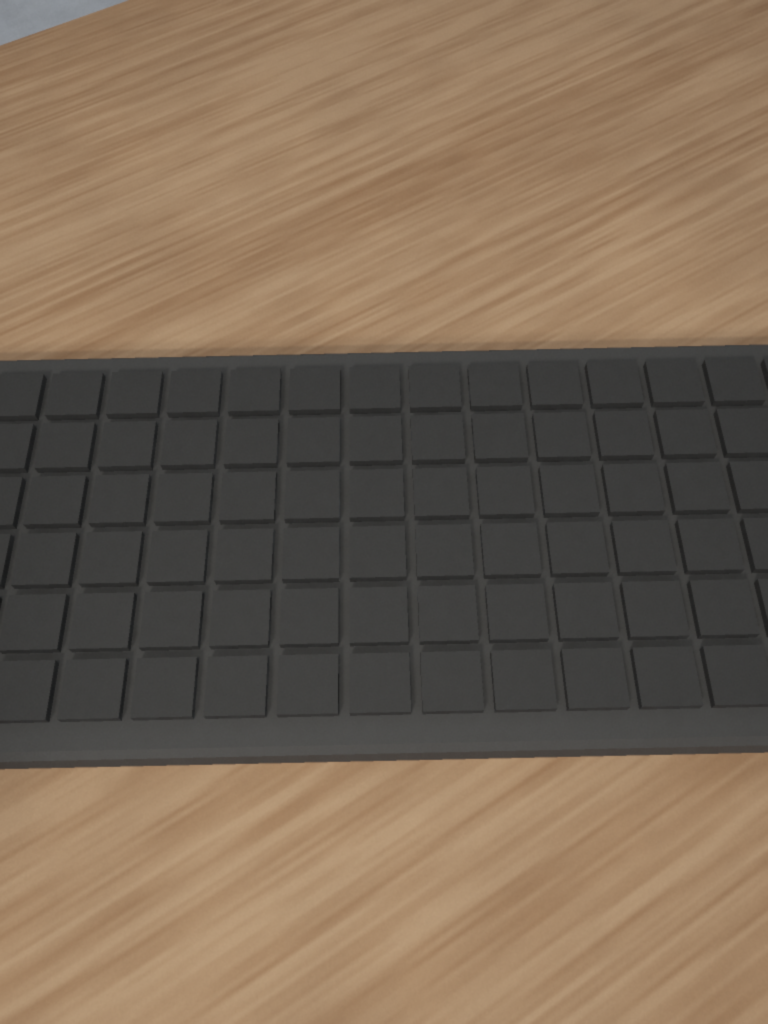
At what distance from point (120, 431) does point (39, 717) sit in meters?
0.088

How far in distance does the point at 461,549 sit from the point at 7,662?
127 millimetres

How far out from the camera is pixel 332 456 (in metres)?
0.252

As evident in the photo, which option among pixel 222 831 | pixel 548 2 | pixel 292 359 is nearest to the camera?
pixel 222 831

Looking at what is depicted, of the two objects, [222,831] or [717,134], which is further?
[717,134]

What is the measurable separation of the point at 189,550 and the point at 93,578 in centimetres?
2.8

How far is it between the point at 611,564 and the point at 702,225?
15.7 centimetres

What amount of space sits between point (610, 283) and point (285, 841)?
21.9cm

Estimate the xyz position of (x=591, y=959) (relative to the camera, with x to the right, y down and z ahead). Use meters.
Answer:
(0.051, 0.110, 0.206)

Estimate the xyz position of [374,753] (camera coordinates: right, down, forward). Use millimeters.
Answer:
(-2, 63, 217)

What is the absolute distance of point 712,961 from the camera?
0.205 metres

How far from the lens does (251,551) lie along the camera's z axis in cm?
23.8

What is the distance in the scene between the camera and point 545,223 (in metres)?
0.319

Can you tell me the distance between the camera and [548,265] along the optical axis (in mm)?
309

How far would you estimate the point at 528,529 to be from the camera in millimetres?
241

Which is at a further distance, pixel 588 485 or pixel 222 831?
pixel 588 485

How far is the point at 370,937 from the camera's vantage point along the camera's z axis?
20.8cm

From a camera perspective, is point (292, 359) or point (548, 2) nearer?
point (292, 359)

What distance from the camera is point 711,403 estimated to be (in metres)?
0.263

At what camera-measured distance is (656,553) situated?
0.777 ft

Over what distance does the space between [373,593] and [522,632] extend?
42 millimetres

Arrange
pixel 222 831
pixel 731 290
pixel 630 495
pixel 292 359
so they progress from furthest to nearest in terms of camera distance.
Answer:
1. pixel 731 290
2. pixel 292 359
3. pixel 630 495
4. pixel 222 831

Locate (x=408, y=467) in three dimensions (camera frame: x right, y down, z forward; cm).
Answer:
(0.7, -1.4, 25.4)
